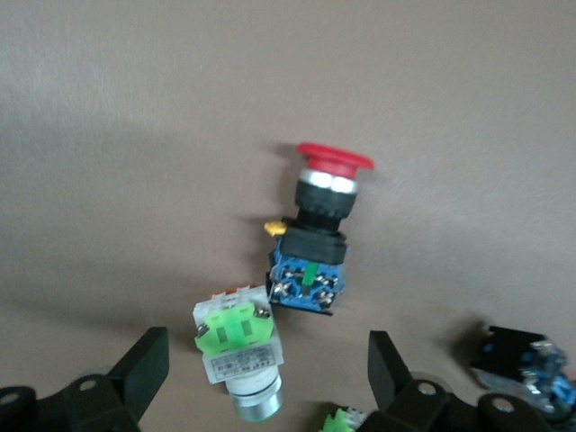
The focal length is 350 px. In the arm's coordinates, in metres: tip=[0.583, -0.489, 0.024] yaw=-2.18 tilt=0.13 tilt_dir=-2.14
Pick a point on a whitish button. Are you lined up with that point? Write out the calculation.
Whitish button: at (237, 346)
Spot straight below the gripper: (268, 351)
Offset right in the picture ≈ -0.015 m
Offset up in the picture ≈ 0.003 m
Picture right, in the arm's axes = (cos(yaw), sin(yaw)) = (cos(-2.18), sin(-2.18)) = (-0.572, -0.820)
Picture up, in the arm's axes = (-sin(yaw), cos(yaw)) = (0.820, -0.572)
Move = offset right · picture right + offset up · picture up = -0.015 · (-0.572, -0.820) + 0.003 · (0.820, -0.572) = (0.011, 0.011) m
Target = tip + move = (0.583, -0.489) + (0.011, 0.011) = (0.594, -0.478) m
Distance to move = √(0.011² + 0.011²) = 0.016 m
Lined up (within 0.02 m)? 0.016 < 0.02, so yes
